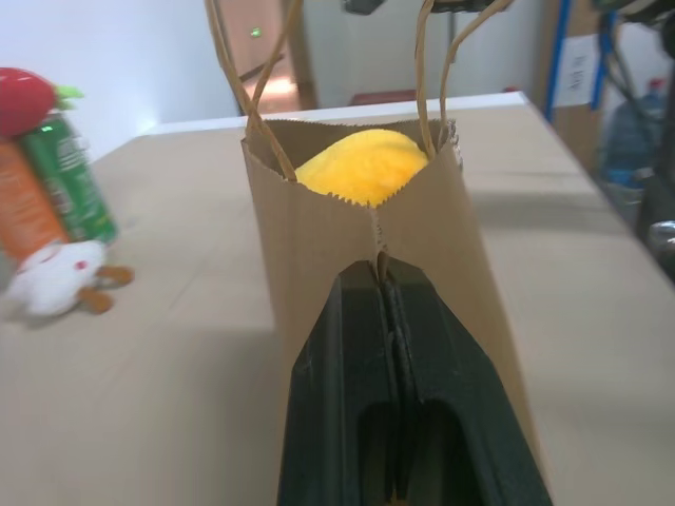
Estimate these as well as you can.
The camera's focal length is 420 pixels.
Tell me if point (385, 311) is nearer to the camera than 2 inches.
Nope.
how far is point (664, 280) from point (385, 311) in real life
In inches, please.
Approx. 12.3 inches.
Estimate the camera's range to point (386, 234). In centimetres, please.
Approx. 9.9 centimetres.
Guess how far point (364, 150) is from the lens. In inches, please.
Approx. 6.3 inches.
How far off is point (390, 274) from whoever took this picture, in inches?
Approx. 3.2 inches.
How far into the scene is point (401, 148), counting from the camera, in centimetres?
Approx. 16.2 centimetres.
